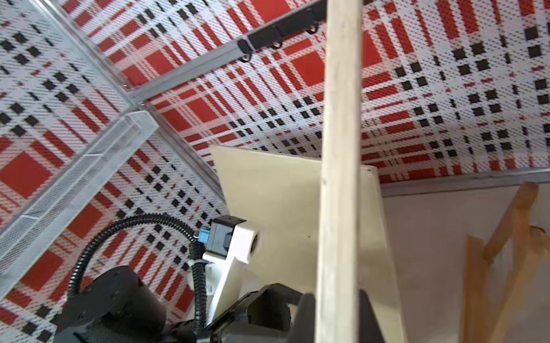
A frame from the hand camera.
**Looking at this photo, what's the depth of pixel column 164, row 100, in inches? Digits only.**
37

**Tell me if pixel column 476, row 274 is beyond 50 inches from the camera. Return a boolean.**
false

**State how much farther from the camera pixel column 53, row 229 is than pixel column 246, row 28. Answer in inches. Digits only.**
4

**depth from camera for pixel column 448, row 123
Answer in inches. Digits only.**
25

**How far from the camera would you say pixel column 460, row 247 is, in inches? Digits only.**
23

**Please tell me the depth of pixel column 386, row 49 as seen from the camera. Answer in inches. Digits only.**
22

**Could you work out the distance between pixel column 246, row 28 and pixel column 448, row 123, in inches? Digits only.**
18

